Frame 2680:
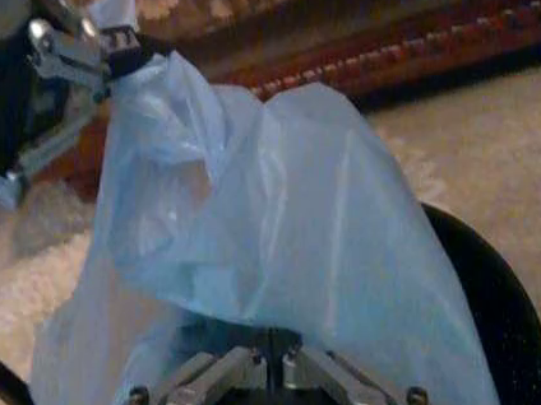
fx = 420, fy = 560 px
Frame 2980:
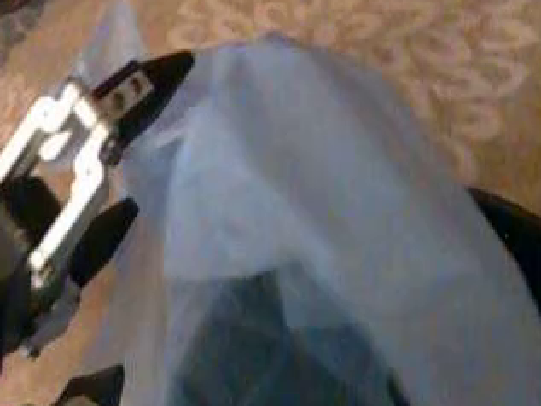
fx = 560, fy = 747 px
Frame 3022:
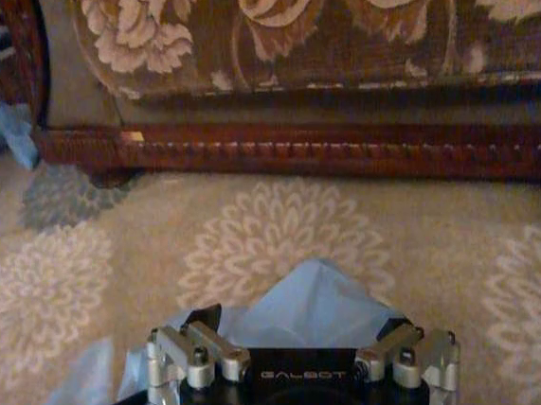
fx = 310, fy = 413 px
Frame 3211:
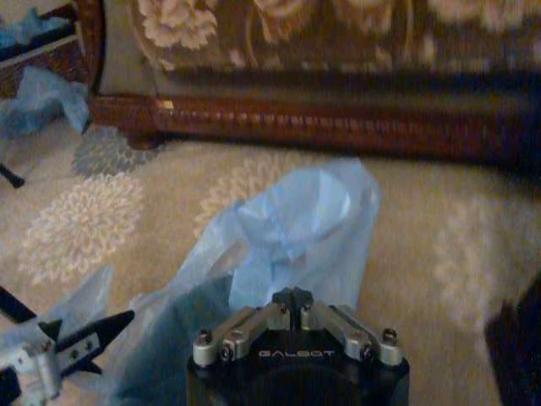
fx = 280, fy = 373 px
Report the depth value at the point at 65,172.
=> 92.9 centimeters.
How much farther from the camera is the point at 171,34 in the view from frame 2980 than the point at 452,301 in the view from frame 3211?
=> 20.3 centimeters.
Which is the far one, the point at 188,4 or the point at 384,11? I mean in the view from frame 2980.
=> The point at 188,4.
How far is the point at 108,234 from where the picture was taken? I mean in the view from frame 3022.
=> 78.0 centimeters.
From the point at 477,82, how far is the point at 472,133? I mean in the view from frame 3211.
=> 9.6 centimeters.
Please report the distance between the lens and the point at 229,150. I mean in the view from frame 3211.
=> 92.5 centimeters.
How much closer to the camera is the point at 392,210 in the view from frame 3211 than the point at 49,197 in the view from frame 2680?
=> 39.7 centimeters.
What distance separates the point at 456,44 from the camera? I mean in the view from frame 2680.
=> 75.6 centimeters.
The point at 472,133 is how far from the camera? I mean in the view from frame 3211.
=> 66.2 centimeters.
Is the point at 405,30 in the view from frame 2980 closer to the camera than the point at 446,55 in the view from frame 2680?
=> Yep.
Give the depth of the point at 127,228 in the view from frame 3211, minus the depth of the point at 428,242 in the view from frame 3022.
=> 11.6 centimeters.
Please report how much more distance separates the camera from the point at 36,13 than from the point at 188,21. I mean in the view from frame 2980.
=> 12.1 centimeters.
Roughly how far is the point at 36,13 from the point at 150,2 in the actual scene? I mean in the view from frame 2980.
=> 22.4 centimeters.
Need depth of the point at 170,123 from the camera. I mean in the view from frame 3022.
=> 71.7 centimeters.
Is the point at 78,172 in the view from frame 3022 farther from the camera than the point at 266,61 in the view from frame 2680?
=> Yep.
